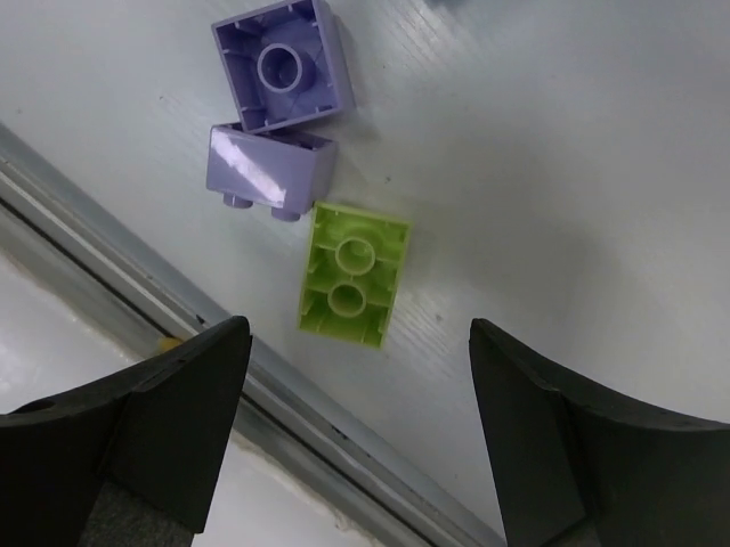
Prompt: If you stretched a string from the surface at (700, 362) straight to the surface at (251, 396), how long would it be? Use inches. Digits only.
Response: 7

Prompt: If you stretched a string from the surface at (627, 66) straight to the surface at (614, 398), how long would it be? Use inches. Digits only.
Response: 4

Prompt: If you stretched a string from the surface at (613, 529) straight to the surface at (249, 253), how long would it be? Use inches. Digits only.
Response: 6

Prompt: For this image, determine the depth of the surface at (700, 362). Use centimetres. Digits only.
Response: 16

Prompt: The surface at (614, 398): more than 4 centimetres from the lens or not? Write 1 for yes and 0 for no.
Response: 1

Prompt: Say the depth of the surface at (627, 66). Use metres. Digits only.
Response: 0.13

